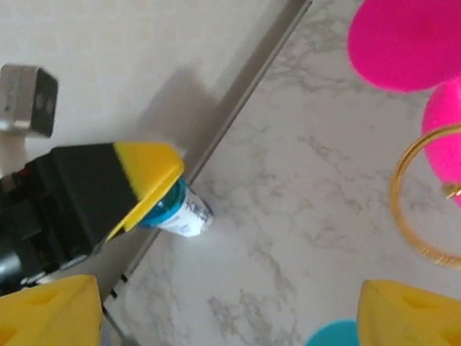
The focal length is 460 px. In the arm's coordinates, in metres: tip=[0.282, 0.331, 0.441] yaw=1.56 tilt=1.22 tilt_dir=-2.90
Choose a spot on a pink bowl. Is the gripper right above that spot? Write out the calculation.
Pink bowl: pixel (438, 18)
Going straight down, the gripper lands: below the image
Error right in the image: about 0.060 m
Error up in the image: about 0.136 m
Image right, in the arm's axes = (cos(yaw), sin(yaw)) = (cos(1.56), sin(1.56)) = (0.011, 1.000)
Image up, in the arm's axes = (-sin(yaw), cos(yaw)) = (-1.000, 0.011)
Move = error right * image right + error up * image up = 0.060 * (0.011, 1.000) + 0.136 * (-1.000, 0.011) = (-0.135, 0.061) m
New position = tip + move = (0.282, 0.331) + (-0.135, 0.061) = (0.147, 0.392) m
Distance to move = sqrt((-0.135)^2 + 0.061^2) = 0.148 m
Lined up (within 0.02 m)? 0.148 >= 0.02, so no
